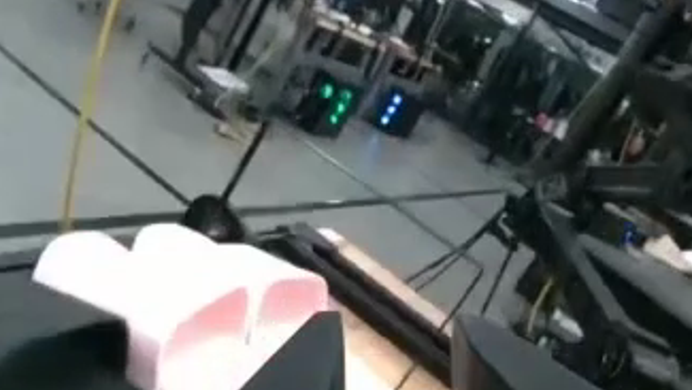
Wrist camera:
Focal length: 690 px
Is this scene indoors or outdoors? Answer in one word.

Indoors

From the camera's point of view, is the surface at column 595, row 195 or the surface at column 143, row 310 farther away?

The surface at column 595, row 195

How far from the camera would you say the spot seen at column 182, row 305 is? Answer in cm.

37.8cm

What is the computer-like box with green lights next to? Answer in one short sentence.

It is next to a dark box with blue lights.

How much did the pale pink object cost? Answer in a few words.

Can't tell from the photo

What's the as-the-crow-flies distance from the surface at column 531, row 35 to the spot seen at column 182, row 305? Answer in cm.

496.3cm

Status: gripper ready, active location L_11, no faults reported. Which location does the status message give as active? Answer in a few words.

Location L_11

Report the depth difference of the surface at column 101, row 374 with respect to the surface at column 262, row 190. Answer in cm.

-311.5cm

